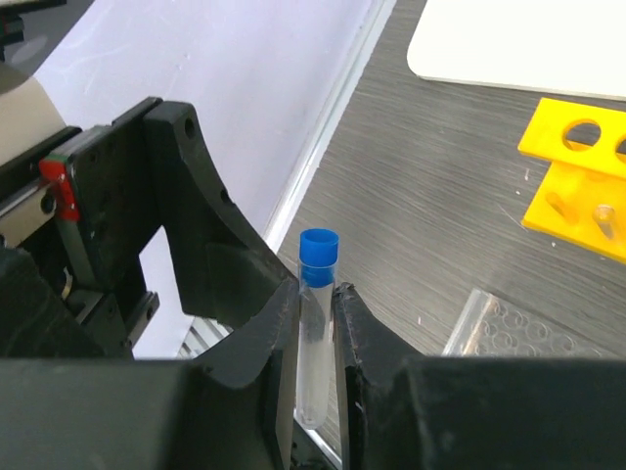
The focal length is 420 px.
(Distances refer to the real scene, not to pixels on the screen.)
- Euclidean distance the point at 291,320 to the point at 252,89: 49 cm
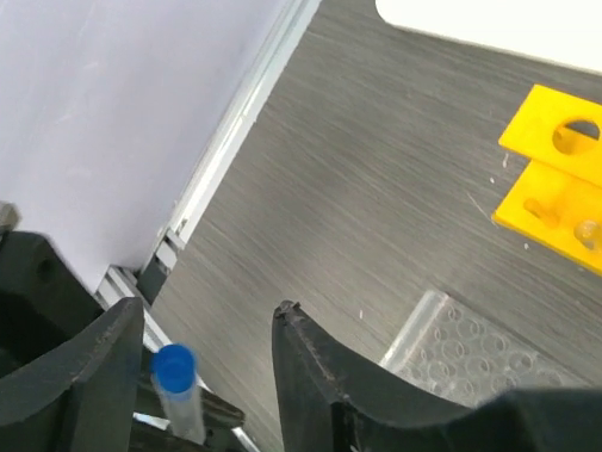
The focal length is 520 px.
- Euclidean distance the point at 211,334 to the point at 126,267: 19 cm
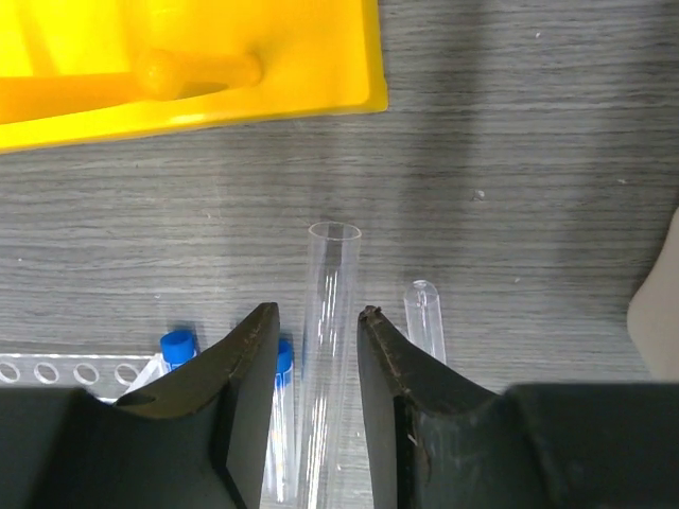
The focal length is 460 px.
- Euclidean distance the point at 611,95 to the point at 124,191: 17 cm
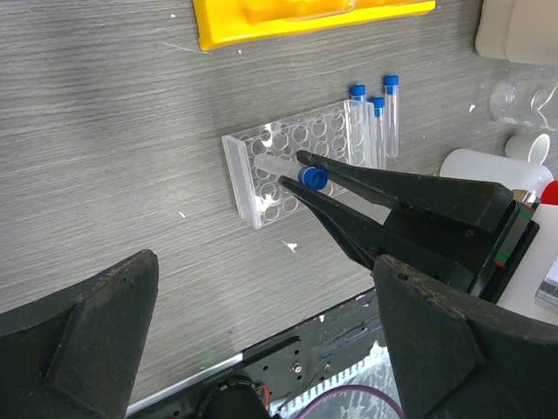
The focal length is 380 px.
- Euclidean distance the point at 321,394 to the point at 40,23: 44 cm
